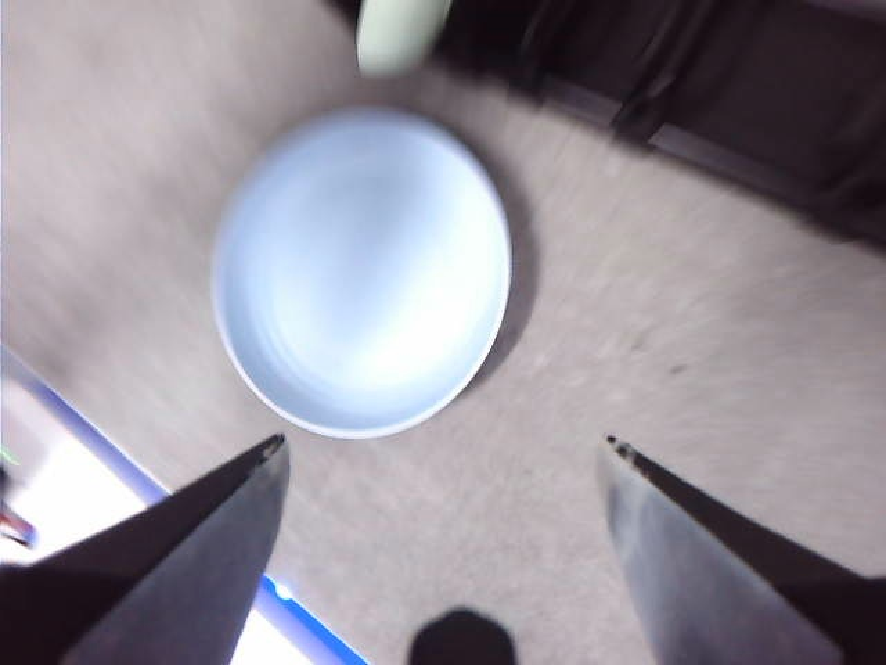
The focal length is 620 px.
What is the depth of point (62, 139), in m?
0.49
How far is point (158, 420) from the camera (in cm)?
44.8
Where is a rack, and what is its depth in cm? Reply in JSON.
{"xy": [720, 83], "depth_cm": 34.3}
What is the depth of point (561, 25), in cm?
36.1
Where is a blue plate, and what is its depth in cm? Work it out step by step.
Position in the image: (363, 270)
Opposite edges: (362, 107), (362, 438)
Size in pixels = 438 - 107 = 331 px
Physical size ≈ 21.9 cm
Depth = focal length × physical size / size in pixels = 620 × 21.9 / 331 = 41.0 cm
